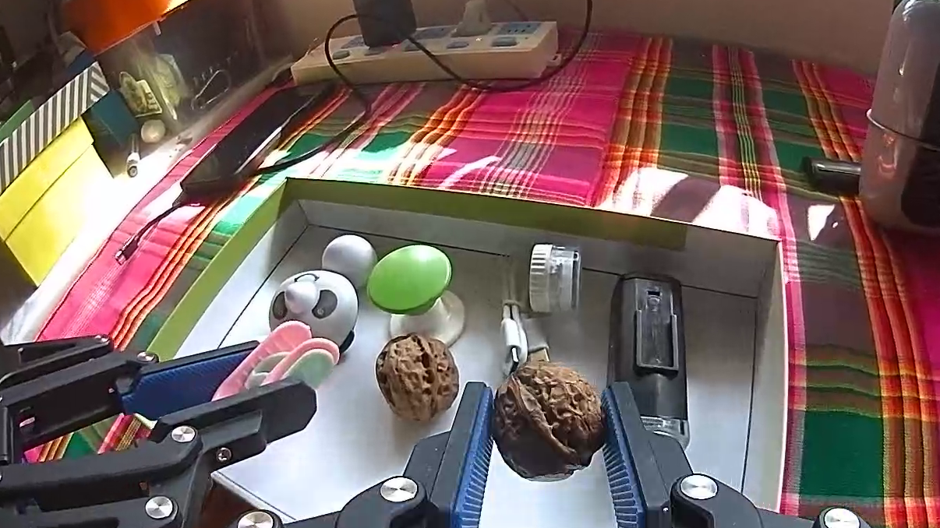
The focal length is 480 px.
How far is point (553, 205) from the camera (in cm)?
18.9
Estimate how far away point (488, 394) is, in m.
0.114
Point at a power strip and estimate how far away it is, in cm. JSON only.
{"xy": [512, 47], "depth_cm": 34.4}
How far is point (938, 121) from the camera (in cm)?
15.5
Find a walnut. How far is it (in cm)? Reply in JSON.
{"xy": [417, 371], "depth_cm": 15.4}
